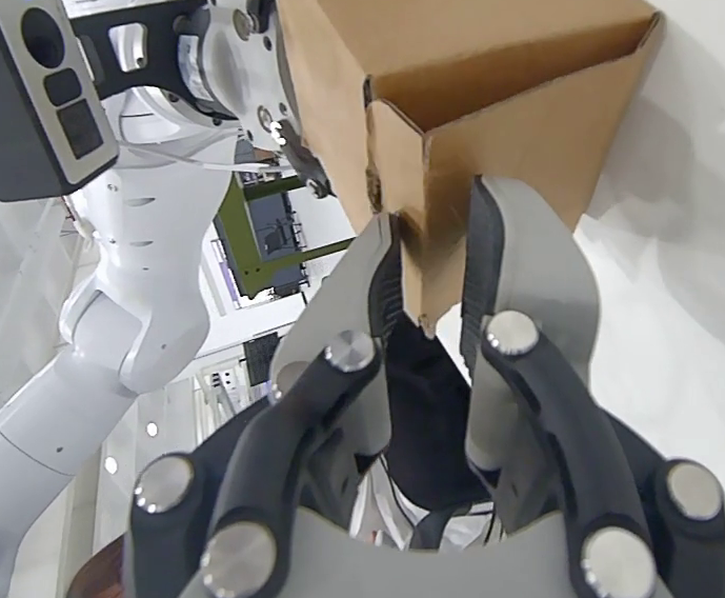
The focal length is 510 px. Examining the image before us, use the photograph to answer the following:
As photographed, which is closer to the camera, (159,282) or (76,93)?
(76,93)

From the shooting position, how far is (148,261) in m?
0.402

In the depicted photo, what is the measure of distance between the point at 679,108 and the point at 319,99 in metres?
0.104

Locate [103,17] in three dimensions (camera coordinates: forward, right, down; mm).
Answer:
(206, -110, -117)

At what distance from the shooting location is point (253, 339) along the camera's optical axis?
537.7 centimetres

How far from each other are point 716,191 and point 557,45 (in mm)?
60

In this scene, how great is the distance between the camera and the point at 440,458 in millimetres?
751

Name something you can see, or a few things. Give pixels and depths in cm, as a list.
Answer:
- carton (466, 28): 10.5 cm

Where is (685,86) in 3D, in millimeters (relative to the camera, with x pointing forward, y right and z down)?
(112, 85, -55)

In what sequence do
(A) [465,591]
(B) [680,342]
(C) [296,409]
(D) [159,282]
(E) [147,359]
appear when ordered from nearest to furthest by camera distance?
(A) [465,591]
(C) [296,409]
(B) [680,342]
(D) [159,282]
(E) [147,359]

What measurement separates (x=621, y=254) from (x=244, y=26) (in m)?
0.168

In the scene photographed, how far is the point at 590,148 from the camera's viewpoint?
134 mm

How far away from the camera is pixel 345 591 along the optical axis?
0.061 meters

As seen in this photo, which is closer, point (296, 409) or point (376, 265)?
point (296, 409)

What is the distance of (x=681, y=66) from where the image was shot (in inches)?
4.34

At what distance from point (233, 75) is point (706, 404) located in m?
0.223

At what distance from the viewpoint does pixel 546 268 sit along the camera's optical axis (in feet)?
0.279

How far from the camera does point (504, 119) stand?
0.102m
